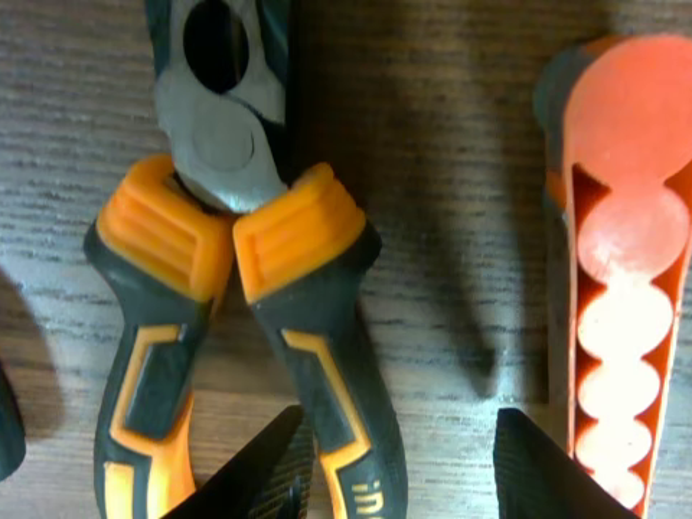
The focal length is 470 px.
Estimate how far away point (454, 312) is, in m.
0.094
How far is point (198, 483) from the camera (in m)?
0.116
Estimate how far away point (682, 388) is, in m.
0.102
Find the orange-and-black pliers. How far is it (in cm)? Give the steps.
Location: (205, 208)
Edge pixels: (95, 267), (377, 254)
Size in pixels = √((377 − 95)² + (267 − 254)²) = 282 px
Actual size ≈ 4.1 cm
Depth = focal length × actual size ÷ size in pixels = 470 × 4.1 ÷ 282 = 6.8 cm
